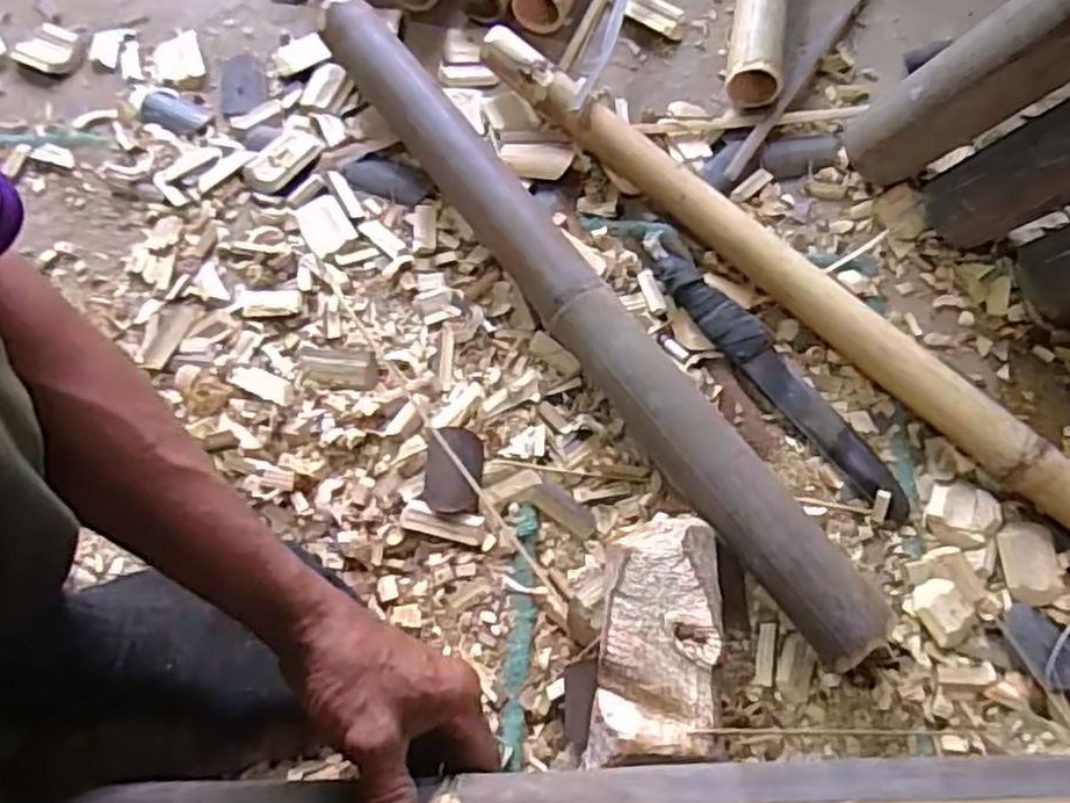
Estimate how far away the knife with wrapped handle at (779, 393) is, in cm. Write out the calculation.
Endpoints: (647, 234), (907, 520)
Real span ≈ 29.4 cm
Apparent span = √((907 - 647)² + (520 - 234)²) = 387 px
Focal length ≈ 770 px
Depth = focal length · real span / apparent span = 770 · 29.4 / 387 = 58.5 cm
